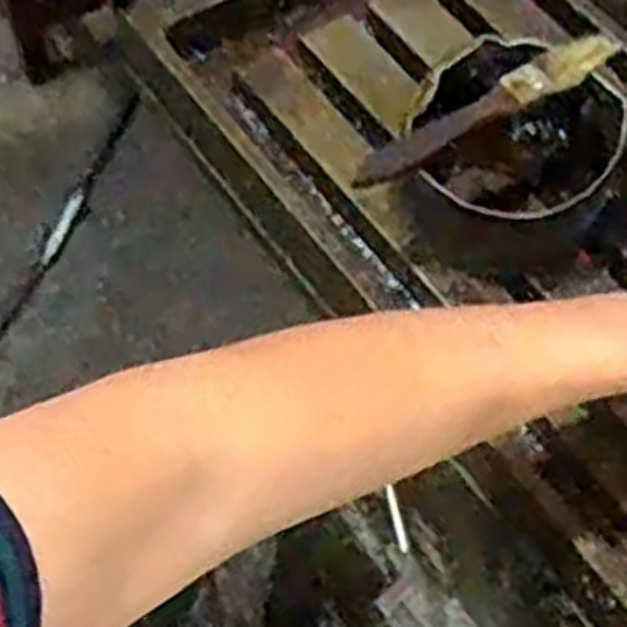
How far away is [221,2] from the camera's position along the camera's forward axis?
2.111 ft

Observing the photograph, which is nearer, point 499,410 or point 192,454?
point 192,454

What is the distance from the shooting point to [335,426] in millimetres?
338

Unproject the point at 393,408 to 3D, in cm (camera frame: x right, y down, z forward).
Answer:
(2.6, 3.1, 35.1)

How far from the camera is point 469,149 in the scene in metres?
0.555

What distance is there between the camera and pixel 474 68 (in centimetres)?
53.9

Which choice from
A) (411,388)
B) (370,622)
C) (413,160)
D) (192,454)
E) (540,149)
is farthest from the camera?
(370,622)

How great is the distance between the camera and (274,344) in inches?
13.59

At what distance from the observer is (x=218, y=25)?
0.648m

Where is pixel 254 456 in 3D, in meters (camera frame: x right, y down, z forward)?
(-0.018, 0.044, 0.322)

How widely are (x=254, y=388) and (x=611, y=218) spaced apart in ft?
0.954

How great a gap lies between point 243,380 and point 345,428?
0.039 metres

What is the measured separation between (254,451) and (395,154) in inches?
8.81

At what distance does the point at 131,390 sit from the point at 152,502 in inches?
1.34

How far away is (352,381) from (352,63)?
1.070ft

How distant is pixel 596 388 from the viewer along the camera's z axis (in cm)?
41.3

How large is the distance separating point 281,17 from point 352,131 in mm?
92

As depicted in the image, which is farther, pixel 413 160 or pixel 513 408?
pixel 413 160

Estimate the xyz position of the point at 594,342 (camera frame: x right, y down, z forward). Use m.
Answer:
(0.104, 0.011, 0.398)

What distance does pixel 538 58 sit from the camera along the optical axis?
21.05 inches

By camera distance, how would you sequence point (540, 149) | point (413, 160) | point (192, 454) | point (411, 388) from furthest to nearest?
point (540, 149), point (413, 160), point (411, 388), point (192, 454)

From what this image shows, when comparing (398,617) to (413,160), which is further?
(398,617)

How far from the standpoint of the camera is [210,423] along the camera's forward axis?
0.314 meters
